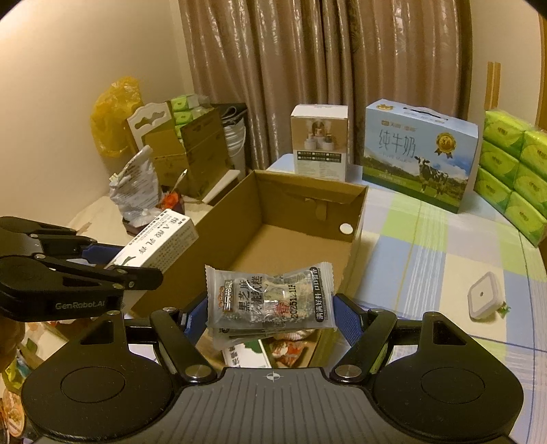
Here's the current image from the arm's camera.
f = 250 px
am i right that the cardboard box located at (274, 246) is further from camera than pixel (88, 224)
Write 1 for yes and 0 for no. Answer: 0
